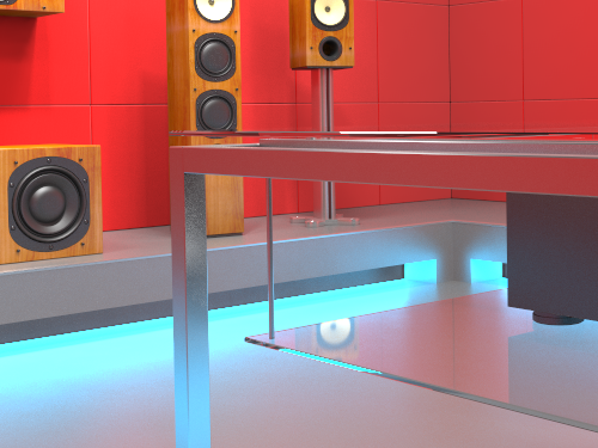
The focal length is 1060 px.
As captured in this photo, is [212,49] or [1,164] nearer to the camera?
[1,164]

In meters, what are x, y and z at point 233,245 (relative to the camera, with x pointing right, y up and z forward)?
(-0.22, -0.07, 3.72)

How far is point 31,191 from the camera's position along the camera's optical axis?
3472 millimetres

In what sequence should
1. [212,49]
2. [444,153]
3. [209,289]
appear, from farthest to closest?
[212,49] > [209,289] > [444,153]

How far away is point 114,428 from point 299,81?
8.57 ft

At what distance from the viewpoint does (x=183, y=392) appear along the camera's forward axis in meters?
1.05

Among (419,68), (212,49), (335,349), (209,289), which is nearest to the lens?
(335,349)

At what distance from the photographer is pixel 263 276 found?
12.5 feet

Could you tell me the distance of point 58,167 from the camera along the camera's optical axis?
3492 millimetres

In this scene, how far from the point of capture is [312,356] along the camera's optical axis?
3.30 feet

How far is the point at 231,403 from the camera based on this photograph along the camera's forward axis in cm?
266

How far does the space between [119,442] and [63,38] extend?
2.17m

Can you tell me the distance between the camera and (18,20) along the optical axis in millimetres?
4019

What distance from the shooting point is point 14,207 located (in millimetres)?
3417

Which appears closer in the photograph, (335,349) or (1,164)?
(335,349)

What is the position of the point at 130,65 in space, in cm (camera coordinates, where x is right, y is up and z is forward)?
(-67, 64, 431)

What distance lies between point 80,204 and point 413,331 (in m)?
2.62

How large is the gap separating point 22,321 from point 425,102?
2.53 metres

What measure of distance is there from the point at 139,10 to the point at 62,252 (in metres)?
1.23

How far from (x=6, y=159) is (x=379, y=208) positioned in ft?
6.77

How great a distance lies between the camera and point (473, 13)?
524cm

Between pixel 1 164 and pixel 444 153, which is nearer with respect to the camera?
pixel 444 153

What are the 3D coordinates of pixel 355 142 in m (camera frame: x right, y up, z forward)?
(0.05, 0.07, 0.95)
